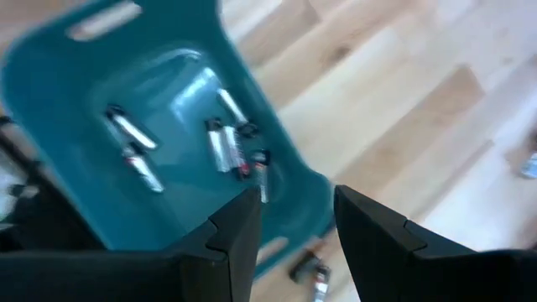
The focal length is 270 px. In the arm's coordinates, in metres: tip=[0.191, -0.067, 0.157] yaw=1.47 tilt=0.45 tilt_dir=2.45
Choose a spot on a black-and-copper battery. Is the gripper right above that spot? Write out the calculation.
Black-and-copper battery: at (237, 162)
Where the gripper would land: (240, 177)
Gap right in the picture ≈ -0.003 m
Gap up in the picture ≈ 0.015 m
Picture right, in the arm's axes = (cos(yaw), sin(yaw)) = (cos(1.47), sin(1.47)) = (0.101, 0.995)
Picture up, in the arm's axes = (-sin(yaw), cos(yaw)) = (-0.995, 0.101)
Move = gap right · picture right + gap up · picture up = -0.003 · (0.101, 0.995) + 0.015 · (-0.995, 0.101) = (-0.015, -0.001) m
Target = tip + move = (0.191, -0.067) + (-0.015, -0.001) = (0.176, -0.068) m
Length of the move = √((-0.015)² + (-0.001)²) = 0.015 m
Lined up (within 0.02 m)? 0.015 < 0.02, so yes
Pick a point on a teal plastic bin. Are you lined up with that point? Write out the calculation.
Teal plastic bin: at (153, 67)
Where the gripper would land: (240, 177)
Gap right in the picture ≈ -0.077 m
Gap up in the picture ≈ 0.100 m
Picture right, in the arm's axes = (cos(yaw), sin(yaw)) = (cos(1.47), sin(1.47)) = (0.101, 0.995)
Picture up, in the arm's axes = (-sin(yaw), cos(yaw)) = (-0.995, 0.101)
Move = gap right · picture right + gap up · picture up = -0.077 · (0.101, 0.995) + 0.100 · (-0.995, 0.101) = (-0.107, -0.067) m
Target = tip + move = (0.191, -0.067) + (-0.107, -0.067) = (0.084, -0.134) m
Length of the move = √((-0.107)² + (-0.067)²) = 0.126 m
Lined up (within 0.02 m)? 0.126 ≥ 0.02, so no
